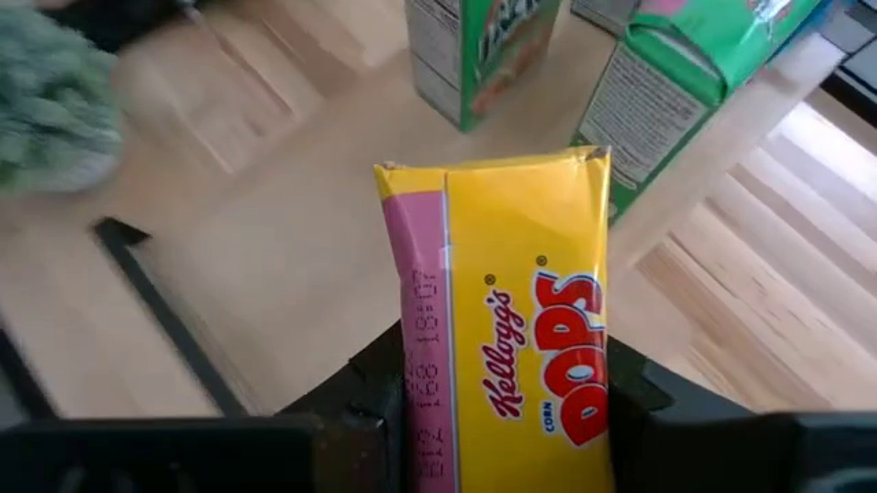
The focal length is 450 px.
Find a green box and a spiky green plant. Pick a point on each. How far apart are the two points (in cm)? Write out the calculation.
Green box: pixel (699, 43), depth: about 13.5 cm
Spiky green plant: pixel (59, 114), depth: about 33.1 cm
Offset across the image: about 37.1 cm
Depth offset = 33.1 - 13.5 = 19.6 cm
Straight-line distance = sqrt(offset across the image^2 + depth offset^2) = sqrt(37.1^2 + 19.6^2) = 42.0 cm
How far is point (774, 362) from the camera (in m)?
0.369
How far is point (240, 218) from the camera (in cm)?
27.0
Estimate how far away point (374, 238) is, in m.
0.262
